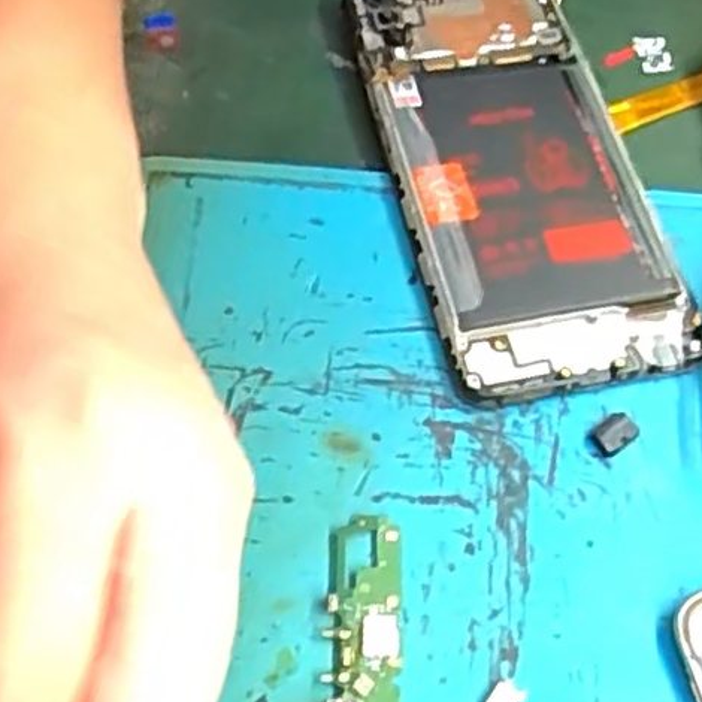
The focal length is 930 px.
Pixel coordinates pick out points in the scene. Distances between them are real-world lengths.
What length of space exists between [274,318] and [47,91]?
79 mm

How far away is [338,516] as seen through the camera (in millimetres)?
230

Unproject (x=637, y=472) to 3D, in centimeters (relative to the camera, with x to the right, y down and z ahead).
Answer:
(7.5, 3.2, 23.8)

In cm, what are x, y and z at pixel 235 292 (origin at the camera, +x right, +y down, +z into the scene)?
(-3.1, -1.6, 26.3)

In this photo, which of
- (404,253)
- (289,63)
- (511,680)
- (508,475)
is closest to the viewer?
(511,680)

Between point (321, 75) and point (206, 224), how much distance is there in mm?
72

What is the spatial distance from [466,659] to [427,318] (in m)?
0.09

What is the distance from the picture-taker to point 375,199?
28.1cm

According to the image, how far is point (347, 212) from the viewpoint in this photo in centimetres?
27.9

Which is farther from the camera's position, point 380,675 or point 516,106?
point 516,106

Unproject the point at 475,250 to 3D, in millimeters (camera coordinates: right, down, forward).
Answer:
(35, -28, 260)

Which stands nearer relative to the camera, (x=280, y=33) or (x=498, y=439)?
(x=498, y=439)

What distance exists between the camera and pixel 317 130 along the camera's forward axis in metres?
0.30

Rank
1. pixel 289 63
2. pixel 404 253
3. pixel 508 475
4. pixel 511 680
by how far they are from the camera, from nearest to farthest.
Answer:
pixel 511 680 < pixel 508 475 < pixel 404 253 < pixel 289 63

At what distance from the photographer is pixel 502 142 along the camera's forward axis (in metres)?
0.28

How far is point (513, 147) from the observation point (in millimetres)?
277

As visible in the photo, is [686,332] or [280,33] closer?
[686,332]

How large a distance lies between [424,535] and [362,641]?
30mm

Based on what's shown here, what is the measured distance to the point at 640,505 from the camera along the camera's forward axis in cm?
23.5

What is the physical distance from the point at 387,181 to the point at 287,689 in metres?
0.15

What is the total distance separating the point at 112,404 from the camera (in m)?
0.15

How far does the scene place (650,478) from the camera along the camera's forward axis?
0.24m

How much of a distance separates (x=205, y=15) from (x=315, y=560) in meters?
0.19
